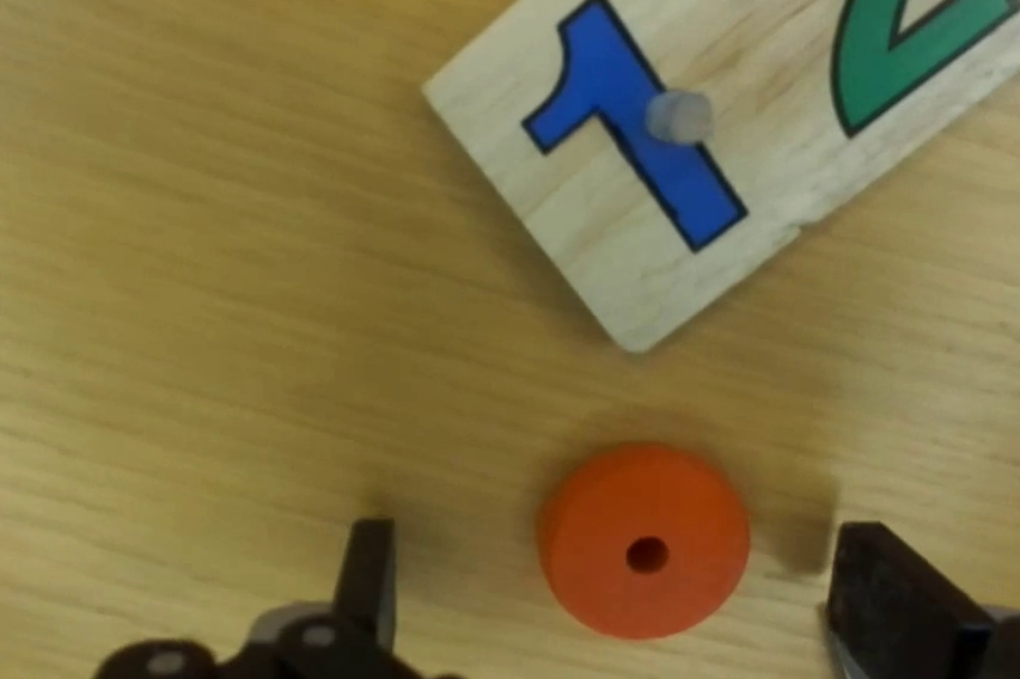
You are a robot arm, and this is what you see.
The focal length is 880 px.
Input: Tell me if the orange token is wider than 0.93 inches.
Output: yes
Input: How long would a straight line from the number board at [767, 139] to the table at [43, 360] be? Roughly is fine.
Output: 5 inches
